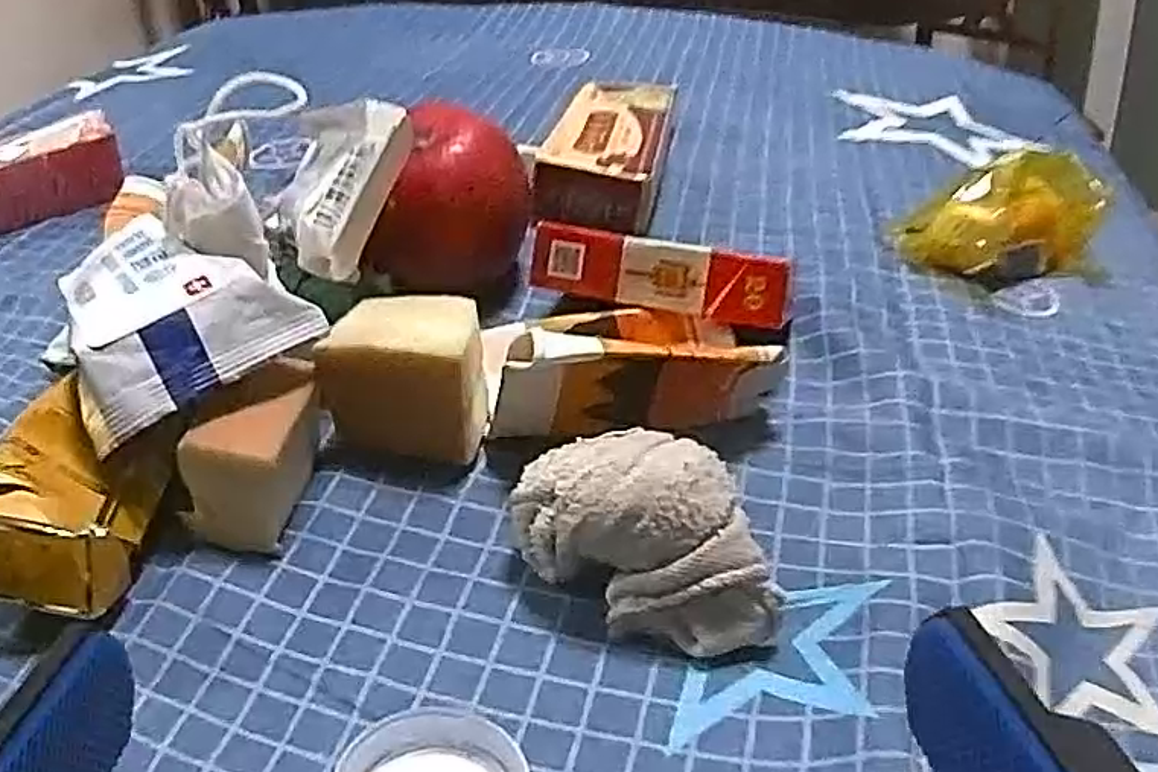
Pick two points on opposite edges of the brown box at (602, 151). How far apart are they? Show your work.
Physical span ~ 5.5 cm
Opposite edges: (545, 141), (664, 162)
Apparent span = sqrt((664 - 545)**2 + (162 - 141)**2) = 121 px
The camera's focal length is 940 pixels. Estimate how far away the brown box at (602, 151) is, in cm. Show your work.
Depth = focal length * physical span / apparent span = 940 * 5.5 / 121 = 42.7 cm
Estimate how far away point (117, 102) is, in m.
0.614
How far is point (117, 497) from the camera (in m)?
0.235
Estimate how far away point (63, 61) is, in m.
1.621
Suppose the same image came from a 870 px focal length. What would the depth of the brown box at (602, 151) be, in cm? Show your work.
Depth = focal length * physical span / apparent span = 870 * 5.5 / 121 = 39.5 cm
